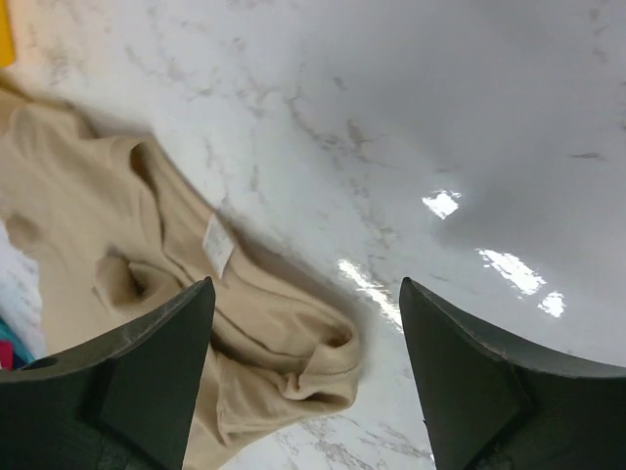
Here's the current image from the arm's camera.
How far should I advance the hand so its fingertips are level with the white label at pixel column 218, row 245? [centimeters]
Around 6.3 centimeters forward.
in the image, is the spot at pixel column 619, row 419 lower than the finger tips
Yes.
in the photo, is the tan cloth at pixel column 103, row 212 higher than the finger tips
Yes.
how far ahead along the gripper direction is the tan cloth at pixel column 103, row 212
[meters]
It's 0.120 meters.
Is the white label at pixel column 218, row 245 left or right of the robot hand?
The white label at pixel column 218, row 245? left.
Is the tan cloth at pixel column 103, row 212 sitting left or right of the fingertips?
For the tan cloth at pixel column 103, row 212, it's left.
